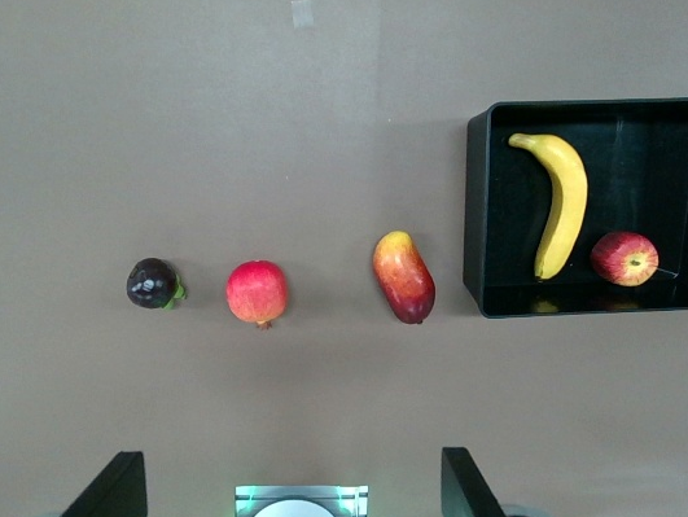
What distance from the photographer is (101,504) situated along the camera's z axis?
0.117 meters

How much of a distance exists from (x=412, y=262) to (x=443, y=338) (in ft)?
0.452

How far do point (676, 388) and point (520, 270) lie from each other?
307 mm

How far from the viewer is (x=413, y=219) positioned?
2.157 feet

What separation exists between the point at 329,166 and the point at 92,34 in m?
0.318

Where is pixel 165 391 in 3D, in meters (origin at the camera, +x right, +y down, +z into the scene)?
(-0.248, 0.185, 0.683)

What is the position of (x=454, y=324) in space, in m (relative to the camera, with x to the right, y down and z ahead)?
(0.151, 0.091, 0.693)

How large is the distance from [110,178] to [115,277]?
12.9cm

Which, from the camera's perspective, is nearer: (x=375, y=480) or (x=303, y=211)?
(x=303, y=211)

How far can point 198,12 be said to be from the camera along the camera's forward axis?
58.4 cm

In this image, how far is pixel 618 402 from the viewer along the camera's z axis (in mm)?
736

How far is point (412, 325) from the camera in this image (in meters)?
0.688

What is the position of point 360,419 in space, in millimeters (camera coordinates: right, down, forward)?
(24, 230, 713)

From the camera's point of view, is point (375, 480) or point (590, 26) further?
point (375, 480)

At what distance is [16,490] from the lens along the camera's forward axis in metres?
0.701

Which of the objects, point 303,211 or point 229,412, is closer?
point 303,211

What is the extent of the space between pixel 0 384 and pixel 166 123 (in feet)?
1.397

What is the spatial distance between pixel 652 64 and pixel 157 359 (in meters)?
0.742

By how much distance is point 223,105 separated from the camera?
23.94 inches

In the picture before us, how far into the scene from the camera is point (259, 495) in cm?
72.7

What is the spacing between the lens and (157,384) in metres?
0.680
